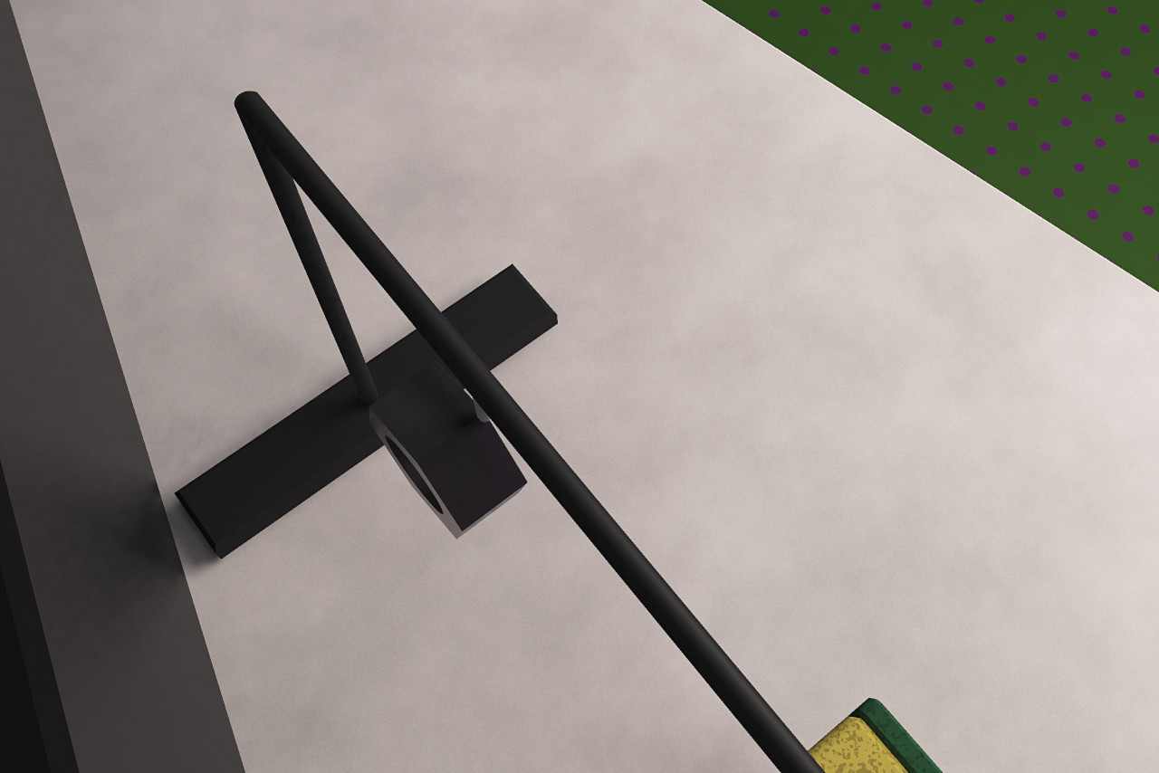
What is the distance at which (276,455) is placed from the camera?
1.569 feet

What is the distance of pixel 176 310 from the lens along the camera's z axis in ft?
1.700

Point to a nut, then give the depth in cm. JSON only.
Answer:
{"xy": [446, 449], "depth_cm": 30.0}

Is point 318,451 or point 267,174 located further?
point 318,451

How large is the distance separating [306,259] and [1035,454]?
0.945ft

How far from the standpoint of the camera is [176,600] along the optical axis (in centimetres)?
44.0

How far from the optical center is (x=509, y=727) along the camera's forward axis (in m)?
0.447

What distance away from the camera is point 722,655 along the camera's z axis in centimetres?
25.5

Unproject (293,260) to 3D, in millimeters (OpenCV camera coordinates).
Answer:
(-120, -53, 527)

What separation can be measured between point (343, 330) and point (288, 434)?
7.3 centimetres

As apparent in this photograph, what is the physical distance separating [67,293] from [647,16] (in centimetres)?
28.4

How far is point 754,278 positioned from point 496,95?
0.474 feet

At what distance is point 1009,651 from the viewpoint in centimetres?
45.6

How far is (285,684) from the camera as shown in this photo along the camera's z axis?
17.90 inches

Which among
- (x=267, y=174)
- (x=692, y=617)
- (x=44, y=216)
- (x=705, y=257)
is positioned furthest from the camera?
(x=705, y=257)

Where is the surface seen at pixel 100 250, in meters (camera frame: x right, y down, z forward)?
(-0.202, -0.058, 0.531)

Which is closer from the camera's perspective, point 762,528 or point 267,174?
point 267,174

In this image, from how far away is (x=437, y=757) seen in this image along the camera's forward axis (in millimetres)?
443
